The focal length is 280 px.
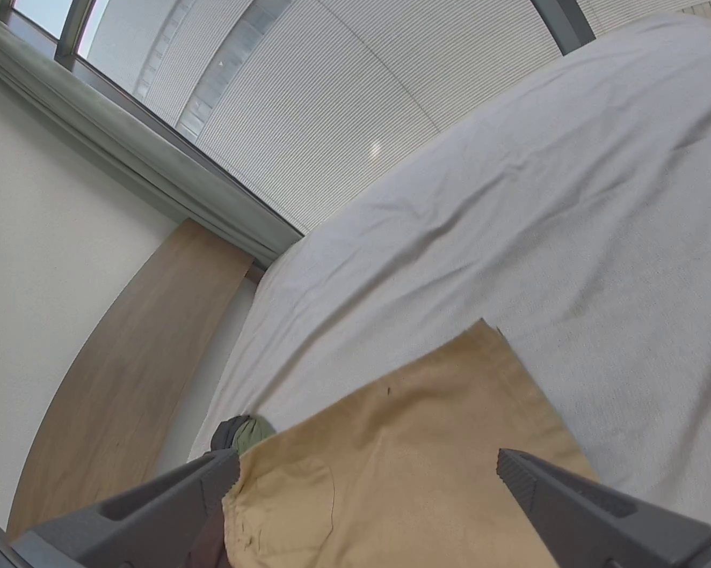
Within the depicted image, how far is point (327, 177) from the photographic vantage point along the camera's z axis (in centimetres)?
115.0

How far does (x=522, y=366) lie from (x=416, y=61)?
3.359 feet

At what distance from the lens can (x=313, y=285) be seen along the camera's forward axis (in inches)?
30.87

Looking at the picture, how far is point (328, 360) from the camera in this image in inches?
19.31

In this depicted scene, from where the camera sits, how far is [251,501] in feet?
1.103

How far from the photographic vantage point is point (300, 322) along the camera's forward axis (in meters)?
0.688

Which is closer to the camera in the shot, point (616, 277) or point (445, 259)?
point (616, 277)

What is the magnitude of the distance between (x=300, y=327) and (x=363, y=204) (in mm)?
478

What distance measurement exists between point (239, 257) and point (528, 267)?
1294 mm

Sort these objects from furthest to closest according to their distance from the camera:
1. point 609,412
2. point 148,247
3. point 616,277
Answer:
point 148,247 → point 616,277 → point 609,412

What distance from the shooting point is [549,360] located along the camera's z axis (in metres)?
0.218

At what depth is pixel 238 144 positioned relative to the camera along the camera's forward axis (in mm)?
1086

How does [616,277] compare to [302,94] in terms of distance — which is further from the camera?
[302,94]

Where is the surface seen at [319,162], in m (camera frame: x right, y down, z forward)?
(-0.148, -0.502, 1.110)

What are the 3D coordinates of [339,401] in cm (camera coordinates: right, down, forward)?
(-2.2, 14.9, 33.5)

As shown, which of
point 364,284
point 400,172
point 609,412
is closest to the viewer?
point 609,412

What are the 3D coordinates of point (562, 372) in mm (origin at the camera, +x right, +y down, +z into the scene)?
(184, 75, 202)

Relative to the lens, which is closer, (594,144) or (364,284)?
(594,144)

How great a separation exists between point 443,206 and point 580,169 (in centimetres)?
25.9

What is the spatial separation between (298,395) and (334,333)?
0.447 ft

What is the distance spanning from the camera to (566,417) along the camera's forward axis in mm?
176

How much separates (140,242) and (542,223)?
1.417 meters

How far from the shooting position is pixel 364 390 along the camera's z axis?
32.5 centimetres
